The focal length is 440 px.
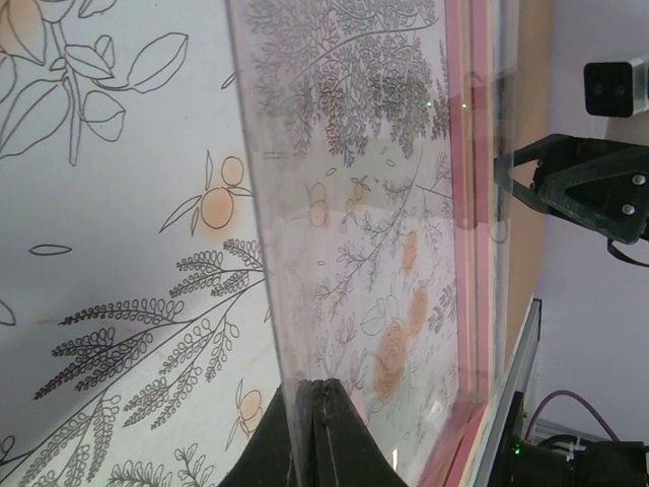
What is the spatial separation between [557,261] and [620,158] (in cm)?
44.5

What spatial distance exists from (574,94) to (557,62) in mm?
50

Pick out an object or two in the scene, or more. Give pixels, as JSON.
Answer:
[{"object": "clear pane", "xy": [357, 203]}]

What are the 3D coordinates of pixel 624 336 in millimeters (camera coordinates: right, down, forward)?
(482, 150, 727)

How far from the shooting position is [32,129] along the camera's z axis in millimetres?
73

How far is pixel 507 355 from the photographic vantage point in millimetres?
528

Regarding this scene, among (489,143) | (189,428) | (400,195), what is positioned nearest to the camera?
(189,428)

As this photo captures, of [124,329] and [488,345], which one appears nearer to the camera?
[124,329]

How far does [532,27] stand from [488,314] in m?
0.328

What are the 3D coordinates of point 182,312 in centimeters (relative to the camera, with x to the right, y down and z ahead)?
(-3.5, 1.7, 10.5)

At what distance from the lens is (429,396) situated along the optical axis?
28.7 cm

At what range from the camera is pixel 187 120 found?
0.331 feet

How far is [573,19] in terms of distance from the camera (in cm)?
57.9

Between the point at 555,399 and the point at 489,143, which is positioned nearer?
the point at 489,143

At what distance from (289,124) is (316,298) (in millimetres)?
61

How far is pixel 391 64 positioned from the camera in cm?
19.3

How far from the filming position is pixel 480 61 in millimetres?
256

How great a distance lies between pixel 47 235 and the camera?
76mm
